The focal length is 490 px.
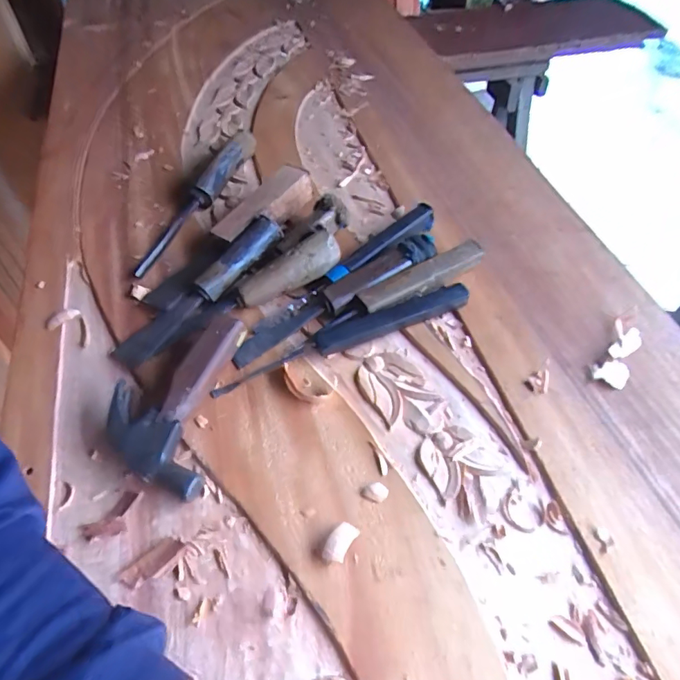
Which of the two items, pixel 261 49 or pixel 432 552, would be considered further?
pixel 261 49

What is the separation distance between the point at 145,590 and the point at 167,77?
2.388ft

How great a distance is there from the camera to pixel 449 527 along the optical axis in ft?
1.15

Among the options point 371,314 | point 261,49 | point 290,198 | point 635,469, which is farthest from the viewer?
point 261,49

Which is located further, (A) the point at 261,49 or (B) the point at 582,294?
(A) the point at 261,49

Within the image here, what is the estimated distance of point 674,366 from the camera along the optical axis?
1.364ft

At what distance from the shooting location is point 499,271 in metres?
0.50

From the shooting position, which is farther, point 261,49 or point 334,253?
point 261,49

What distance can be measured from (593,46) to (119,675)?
1.05 metres

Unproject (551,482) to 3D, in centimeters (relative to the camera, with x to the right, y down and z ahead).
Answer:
(15.7, 10.6, 36.4)

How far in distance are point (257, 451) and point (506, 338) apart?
234 millimetres

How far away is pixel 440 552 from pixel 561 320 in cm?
23.5

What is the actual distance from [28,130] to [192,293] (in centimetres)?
83.6

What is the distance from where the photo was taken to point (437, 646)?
0.30 metres

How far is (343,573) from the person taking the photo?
1.083ft

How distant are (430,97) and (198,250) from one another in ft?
1.35

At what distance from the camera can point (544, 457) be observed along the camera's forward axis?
0.38 meters

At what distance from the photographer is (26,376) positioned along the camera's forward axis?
17.01 inches

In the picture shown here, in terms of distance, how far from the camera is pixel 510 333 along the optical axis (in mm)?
435

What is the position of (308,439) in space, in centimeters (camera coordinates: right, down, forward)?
(-2.5, 7.9, 39.2)

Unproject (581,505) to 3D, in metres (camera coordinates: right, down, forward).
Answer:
(0.174, 0.120, 0.353)

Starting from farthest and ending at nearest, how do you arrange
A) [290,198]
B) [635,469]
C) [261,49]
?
[261,49]
[290,198]
[635,469]

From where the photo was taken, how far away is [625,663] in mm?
299
